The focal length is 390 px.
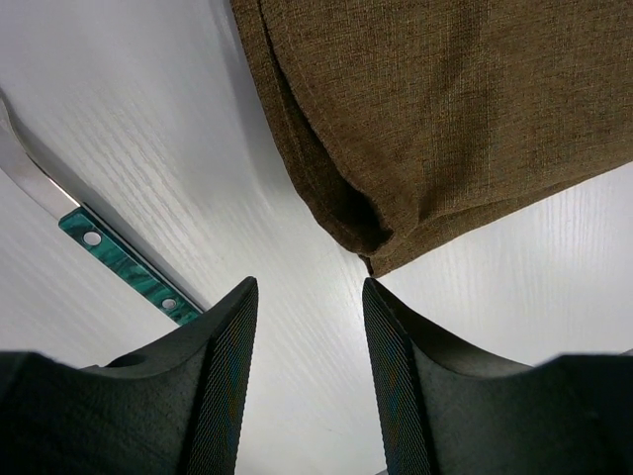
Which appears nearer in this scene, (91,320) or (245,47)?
(245,47)

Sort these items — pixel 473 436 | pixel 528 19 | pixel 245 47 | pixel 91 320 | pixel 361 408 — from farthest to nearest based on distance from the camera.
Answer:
pixel 361 408 → pixel 91 320 → pixel 528 19 → pixel 245 47 → pixel 473 436

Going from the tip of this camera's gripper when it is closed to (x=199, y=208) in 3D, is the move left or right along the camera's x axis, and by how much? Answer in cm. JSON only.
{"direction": "left", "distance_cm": 4.9}

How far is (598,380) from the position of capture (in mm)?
33

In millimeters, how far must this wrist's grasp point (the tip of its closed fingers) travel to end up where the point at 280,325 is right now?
79

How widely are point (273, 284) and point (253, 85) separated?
9.9 centimetres

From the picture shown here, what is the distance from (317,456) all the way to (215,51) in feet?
0.960

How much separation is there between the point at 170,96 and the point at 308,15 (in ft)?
0.195

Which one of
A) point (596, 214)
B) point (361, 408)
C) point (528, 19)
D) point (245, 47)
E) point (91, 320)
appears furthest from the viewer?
point (361, 408)

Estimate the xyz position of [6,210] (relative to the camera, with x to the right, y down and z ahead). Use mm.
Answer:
(-122, -12, 150)

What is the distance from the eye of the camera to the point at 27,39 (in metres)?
0.126

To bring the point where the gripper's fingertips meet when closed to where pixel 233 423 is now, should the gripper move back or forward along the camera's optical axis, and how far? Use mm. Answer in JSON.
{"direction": "back", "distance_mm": 43}

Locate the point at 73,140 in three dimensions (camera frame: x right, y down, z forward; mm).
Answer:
(-91, -37, 144)

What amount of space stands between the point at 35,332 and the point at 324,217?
0.482ft

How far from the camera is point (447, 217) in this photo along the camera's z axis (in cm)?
19.7

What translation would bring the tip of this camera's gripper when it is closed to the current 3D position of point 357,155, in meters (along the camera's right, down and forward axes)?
(0.021, -0.054, 0.018)

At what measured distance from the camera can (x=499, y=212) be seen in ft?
0.690

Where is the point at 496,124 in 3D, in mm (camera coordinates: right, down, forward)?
(85, -55, 183)

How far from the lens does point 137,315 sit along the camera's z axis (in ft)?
0.628

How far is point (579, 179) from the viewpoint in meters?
0.217

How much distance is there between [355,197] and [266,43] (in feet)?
0.234

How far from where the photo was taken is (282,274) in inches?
7.97

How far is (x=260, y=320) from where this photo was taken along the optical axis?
21.5 cm

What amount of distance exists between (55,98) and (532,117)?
0.205m

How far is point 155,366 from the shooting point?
0.066m

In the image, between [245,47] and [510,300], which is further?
[510,300]
